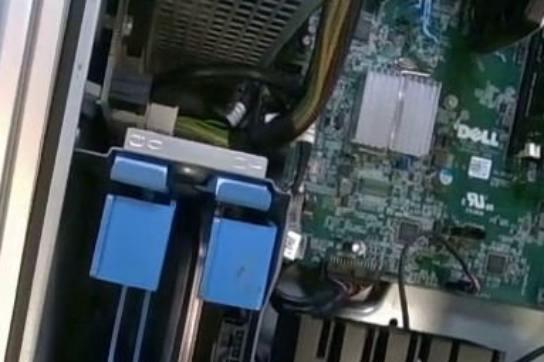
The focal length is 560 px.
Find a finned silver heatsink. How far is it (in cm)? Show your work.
Position in the image: (398, 104)
Opposite edges: (391, 149), (405, 72)
Size in pixels = sqrt((405 - 391)^2 + (149 - 72)^2) = 78 px
Actual size ≈ 4.3 cm
Distance = focal length * actual size / size in pixels = 560 * 4.3 / 78 = 30.9 cm
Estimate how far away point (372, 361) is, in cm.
24.8
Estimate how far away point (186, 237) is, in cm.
19.7
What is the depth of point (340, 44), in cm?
23.4
